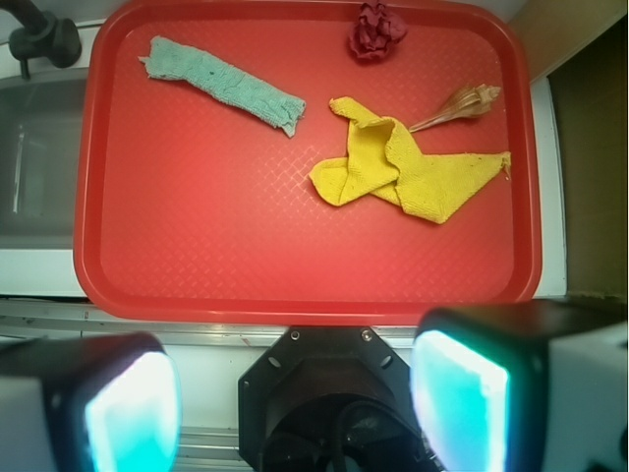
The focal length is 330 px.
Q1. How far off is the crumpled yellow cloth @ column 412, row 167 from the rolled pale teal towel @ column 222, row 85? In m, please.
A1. Just about 0.187 m.

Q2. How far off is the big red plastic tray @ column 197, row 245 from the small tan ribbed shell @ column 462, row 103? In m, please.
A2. Just about 0.267 m.

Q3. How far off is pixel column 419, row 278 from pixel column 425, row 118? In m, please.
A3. Just about 0.150 m.

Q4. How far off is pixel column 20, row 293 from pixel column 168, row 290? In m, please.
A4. Just about 0.149 m.

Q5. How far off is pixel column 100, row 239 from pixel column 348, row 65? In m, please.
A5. Just about 0.281 m.

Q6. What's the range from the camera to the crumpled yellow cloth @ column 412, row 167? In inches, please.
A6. Roughly 10.9 in.

